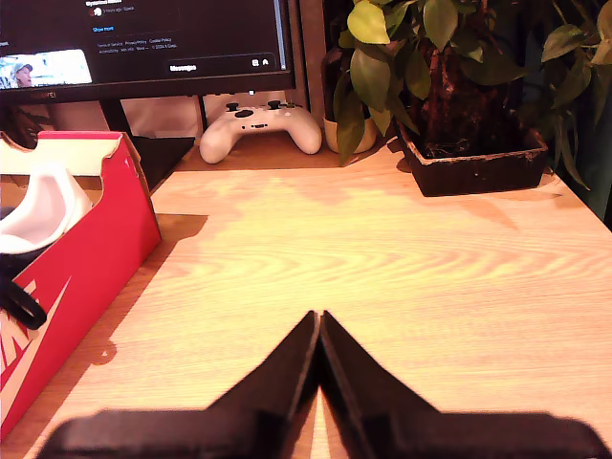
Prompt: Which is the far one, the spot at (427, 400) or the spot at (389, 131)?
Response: spot at (389, 131)

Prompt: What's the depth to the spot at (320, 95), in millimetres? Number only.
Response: 558

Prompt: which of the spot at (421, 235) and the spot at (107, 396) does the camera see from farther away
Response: spot at (421, 235)

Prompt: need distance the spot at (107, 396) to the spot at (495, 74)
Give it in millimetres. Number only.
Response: 410

